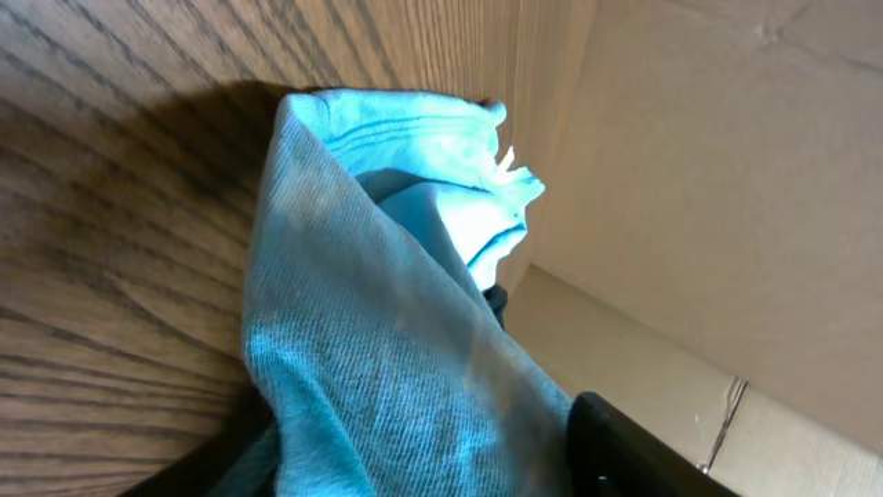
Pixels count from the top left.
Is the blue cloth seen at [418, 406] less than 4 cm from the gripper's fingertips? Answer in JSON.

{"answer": true}

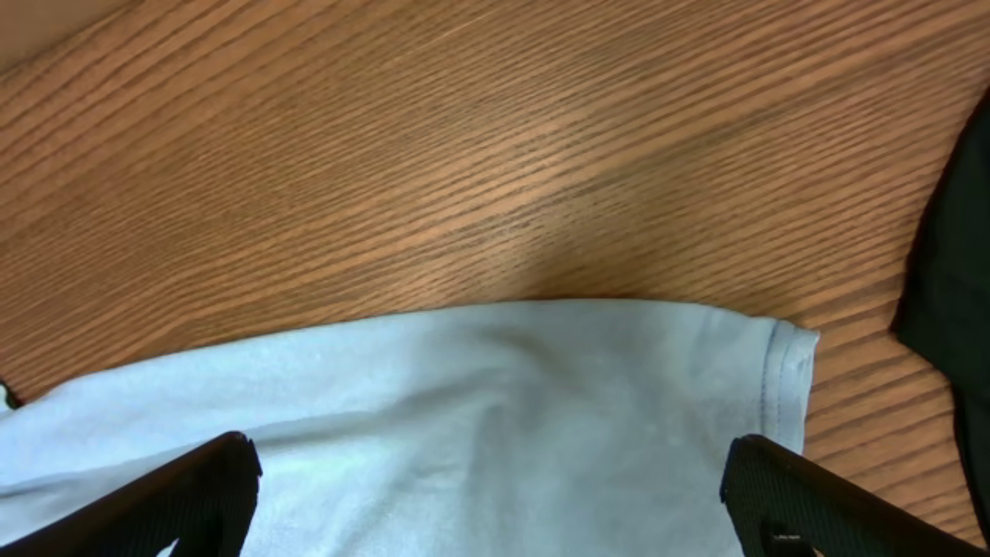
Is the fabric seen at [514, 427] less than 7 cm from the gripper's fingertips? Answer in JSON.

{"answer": false}

